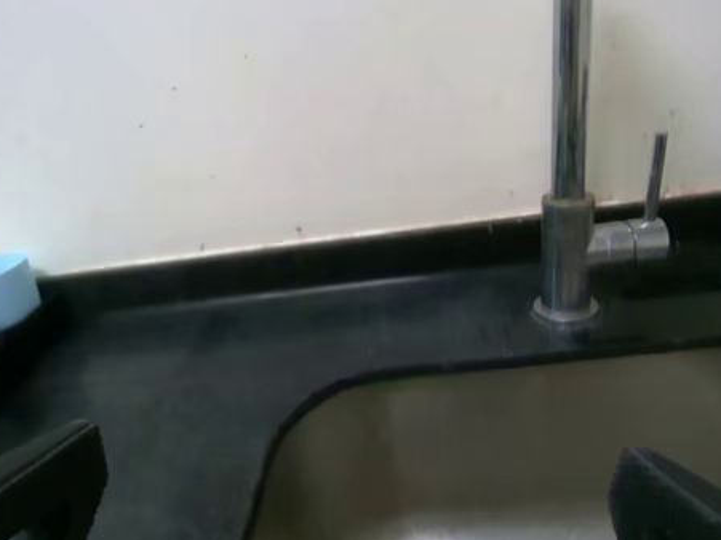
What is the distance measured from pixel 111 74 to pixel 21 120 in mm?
101

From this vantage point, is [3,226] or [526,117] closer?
[526,117]

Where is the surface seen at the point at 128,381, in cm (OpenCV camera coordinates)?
(-19.3, 9.3, 43.3)

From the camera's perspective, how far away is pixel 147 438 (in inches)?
14.52

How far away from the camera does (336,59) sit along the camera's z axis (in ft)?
1.456

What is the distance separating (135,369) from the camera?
0.446 m

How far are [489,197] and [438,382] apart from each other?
18.8cm

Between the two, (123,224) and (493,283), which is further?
(123,224)

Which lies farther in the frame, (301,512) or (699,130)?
(699,130)

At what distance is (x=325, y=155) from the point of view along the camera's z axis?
1.565ft

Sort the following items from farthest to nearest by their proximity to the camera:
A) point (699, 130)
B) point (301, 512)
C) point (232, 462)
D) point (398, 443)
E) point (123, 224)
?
1. point (123, 224)
2. point (699, 130)
3. point (398, 443)
4. point (301, 512)
5. point (232, 462)

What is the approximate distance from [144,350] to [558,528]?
393 millimetres

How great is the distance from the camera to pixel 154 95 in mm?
463

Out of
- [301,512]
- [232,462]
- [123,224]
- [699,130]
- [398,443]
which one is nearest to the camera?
[232,462]

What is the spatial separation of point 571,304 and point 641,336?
0.053 m

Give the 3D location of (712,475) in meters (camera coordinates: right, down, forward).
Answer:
(0.281, 0.164, 0.414)

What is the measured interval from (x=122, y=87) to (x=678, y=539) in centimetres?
50.4

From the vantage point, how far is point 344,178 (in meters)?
0.484

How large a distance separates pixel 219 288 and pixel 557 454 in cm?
34.1

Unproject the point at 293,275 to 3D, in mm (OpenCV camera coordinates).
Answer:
(-66, 6, 511)

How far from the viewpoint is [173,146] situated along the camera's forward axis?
48.1cm

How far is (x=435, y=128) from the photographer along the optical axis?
0.462m

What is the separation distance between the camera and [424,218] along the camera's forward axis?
0.496 metres
